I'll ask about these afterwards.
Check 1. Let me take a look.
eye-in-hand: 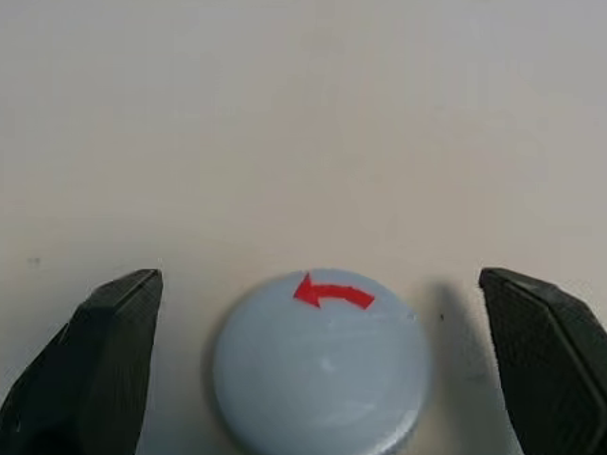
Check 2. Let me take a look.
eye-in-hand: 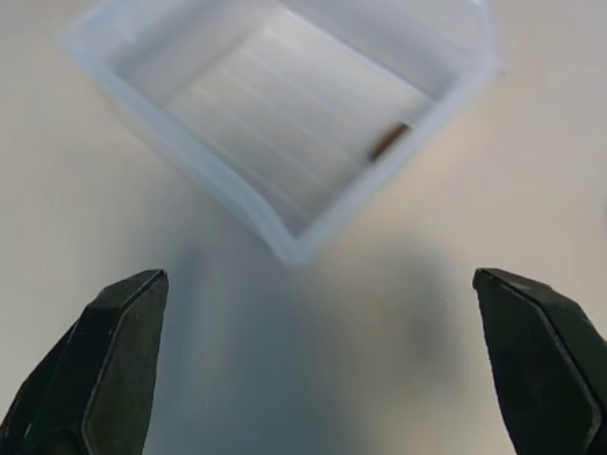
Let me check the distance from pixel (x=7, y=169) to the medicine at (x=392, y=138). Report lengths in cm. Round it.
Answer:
About 14 centimeters
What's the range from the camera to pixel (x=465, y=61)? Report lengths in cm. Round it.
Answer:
About 20 centimeters
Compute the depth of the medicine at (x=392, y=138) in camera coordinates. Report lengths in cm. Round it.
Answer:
About 19 centimeters
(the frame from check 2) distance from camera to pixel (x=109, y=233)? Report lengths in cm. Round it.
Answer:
About 18 centimeters
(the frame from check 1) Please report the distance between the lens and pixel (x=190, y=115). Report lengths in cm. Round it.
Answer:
About 18 centimeters
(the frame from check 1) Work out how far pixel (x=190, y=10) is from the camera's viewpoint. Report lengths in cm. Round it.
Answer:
About 22 centimeters
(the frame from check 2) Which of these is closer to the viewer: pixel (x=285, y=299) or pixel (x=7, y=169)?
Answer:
Pixel (x=285, y=299)
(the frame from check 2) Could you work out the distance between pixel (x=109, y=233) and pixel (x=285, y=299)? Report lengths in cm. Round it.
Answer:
About 7 centimeters
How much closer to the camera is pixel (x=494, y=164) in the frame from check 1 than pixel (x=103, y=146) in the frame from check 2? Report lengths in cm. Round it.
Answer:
5 centimeters
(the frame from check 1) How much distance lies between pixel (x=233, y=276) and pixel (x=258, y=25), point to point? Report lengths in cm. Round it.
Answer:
About 12 centimeters
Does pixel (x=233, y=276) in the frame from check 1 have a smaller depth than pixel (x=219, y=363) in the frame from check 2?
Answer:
Yes
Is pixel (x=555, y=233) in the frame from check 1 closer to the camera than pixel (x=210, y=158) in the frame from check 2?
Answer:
Yes
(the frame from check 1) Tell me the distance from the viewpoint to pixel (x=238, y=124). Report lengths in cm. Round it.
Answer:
About 17 centimeters
